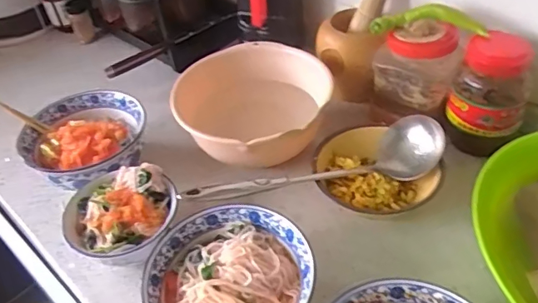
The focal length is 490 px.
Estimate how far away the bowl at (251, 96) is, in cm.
71.3
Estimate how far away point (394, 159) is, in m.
0.579
